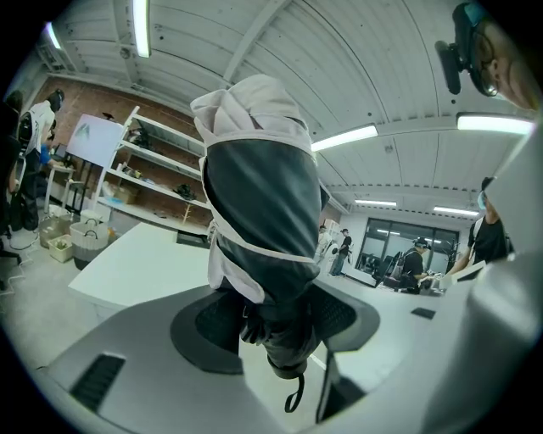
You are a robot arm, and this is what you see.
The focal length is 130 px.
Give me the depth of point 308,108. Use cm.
around 157.1 cm
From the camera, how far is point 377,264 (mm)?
around 3895 mm
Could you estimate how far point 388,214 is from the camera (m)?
around 3.947 m
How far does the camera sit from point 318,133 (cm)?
around 202.3 cm
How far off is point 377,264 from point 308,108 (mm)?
around 5408 mm
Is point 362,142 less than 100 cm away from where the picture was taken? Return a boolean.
false
